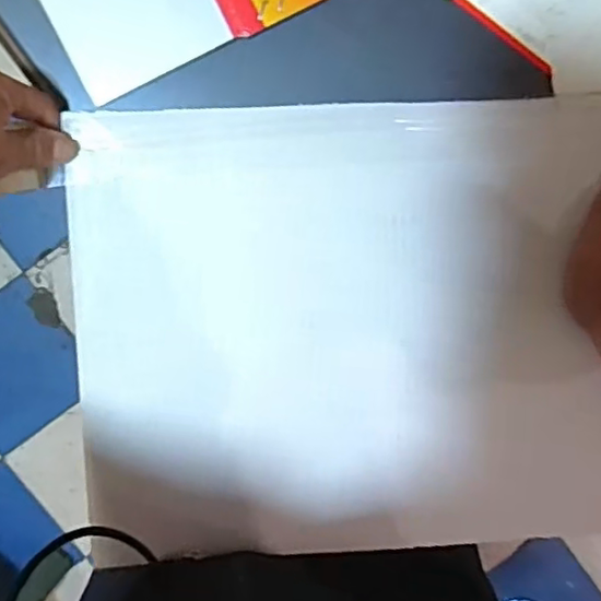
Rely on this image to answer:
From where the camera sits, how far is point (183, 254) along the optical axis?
0.446m

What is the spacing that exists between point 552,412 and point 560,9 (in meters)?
0.291

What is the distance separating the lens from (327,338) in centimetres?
46.7

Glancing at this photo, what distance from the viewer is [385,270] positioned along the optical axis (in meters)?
0.462

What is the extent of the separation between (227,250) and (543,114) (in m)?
0.233

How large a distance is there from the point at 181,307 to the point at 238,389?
6.8 centimetres

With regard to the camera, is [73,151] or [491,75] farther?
[491,75]

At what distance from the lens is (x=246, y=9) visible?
417 mm

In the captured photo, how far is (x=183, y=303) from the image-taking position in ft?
1.482

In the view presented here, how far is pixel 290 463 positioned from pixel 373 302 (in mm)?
124

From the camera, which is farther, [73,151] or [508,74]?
[508,74]

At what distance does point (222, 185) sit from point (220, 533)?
0.232m

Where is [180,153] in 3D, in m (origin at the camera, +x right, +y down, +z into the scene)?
(-0.078, -0.096, 0.428)

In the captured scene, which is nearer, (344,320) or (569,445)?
(344,320)

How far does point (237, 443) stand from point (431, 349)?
146mm

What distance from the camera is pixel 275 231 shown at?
455 mm

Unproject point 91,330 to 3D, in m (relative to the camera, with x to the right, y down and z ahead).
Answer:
(-0.136, 0.018, 0.437)

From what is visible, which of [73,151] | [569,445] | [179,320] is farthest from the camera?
[569,445]

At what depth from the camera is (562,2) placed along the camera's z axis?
0.445 m

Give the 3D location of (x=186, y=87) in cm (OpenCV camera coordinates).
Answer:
(-7.5, -14.0, 43.2)

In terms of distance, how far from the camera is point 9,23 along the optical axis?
1.366 ft

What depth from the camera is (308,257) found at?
0.460 m

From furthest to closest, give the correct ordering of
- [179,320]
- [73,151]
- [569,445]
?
1. [569,445]
2. [179,320]
3. [73,151]
